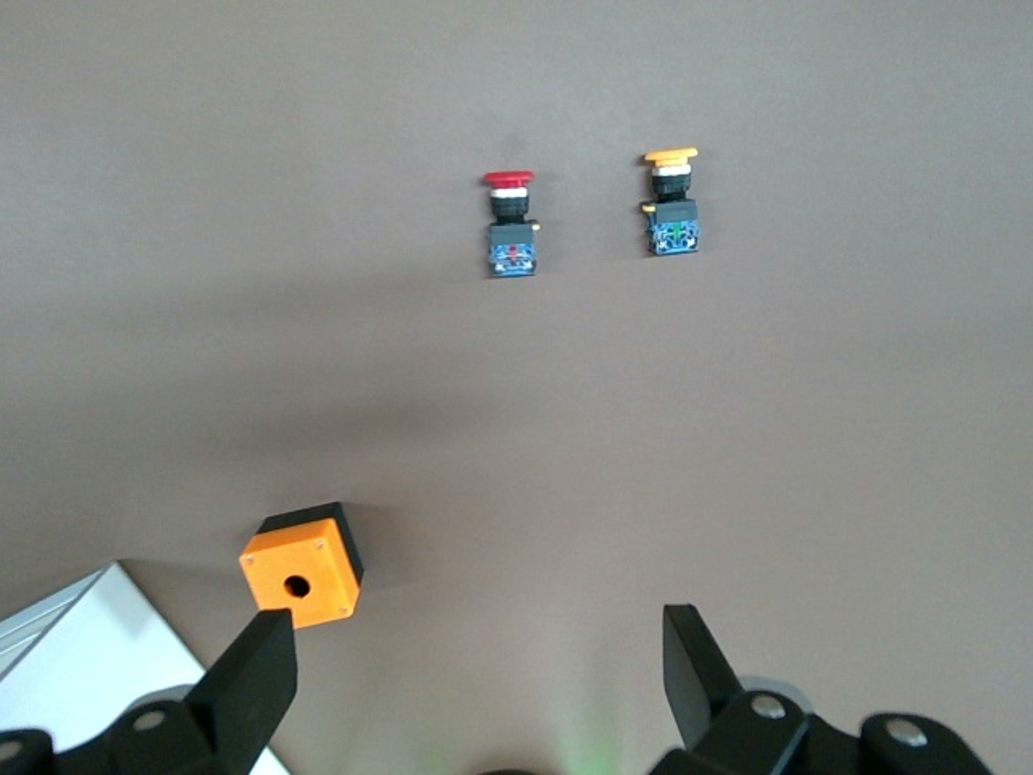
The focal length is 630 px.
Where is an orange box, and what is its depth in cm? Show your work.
Position in the image: (301, 565)
Endpoints: (289, 512), (314, 625)
Size in pixels = √((314 − 289)² + (625 − 512)²) = 116 px
Real size ≈ 9.9 cm
Depth = focal length × real size ÷ size in pixels = 630 × 9.9 ÷ 116 = 53.8 cm
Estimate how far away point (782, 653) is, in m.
0.629
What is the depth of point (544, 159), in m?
0.477
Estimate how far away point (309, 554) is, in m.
0.502
